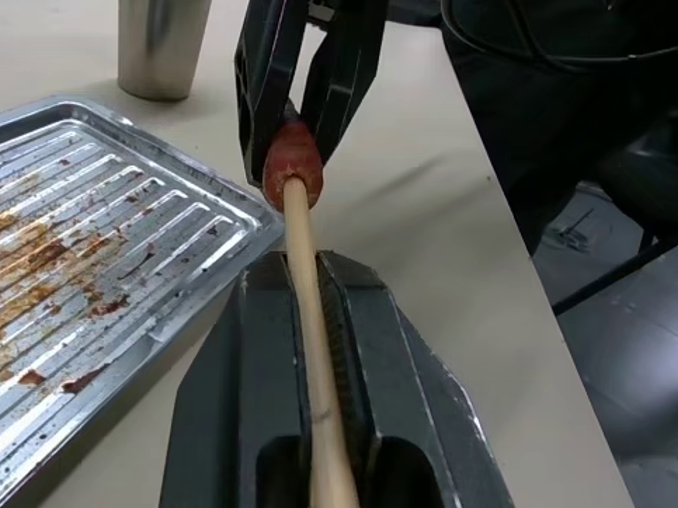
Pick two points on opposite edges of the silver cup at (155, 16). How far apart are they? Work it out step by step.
Real size ≈ 5.5 cm
Edge pixels: (118, 16), (208, 16)
Size in the image = 208 - 118 = 90 px
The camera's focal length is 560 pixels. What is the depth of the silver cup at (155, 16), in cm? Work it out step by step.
Depth = focal length · real size / size in the image = 560 · 5.5 / 90 = 34.2 cm
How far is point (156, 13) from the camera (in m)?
0.325
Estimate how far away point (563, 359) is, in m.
0.229
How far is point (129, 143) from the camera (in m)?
0.288
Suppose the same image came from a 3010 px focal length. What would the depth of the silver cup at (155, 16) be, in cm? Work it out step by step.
Depth = focal length · real size / size in the image = 3010 · 5.5 / 90 = 183.9 cm
